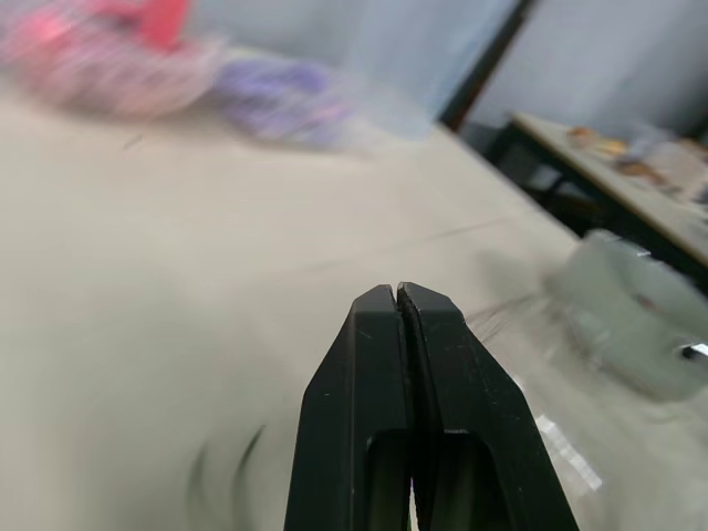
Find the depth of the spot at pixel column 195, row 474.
17.3 cm.
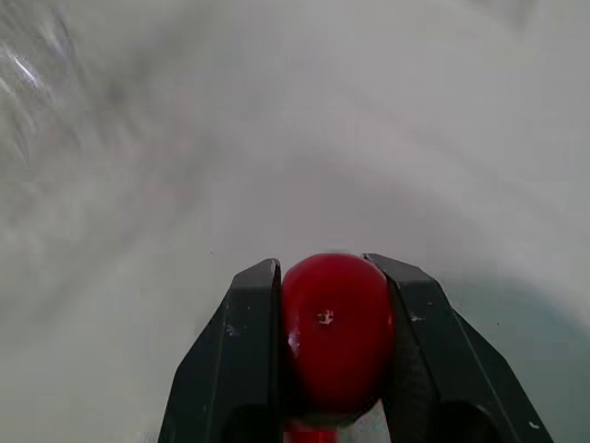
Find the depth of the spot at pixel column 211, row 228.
23.8 cm.
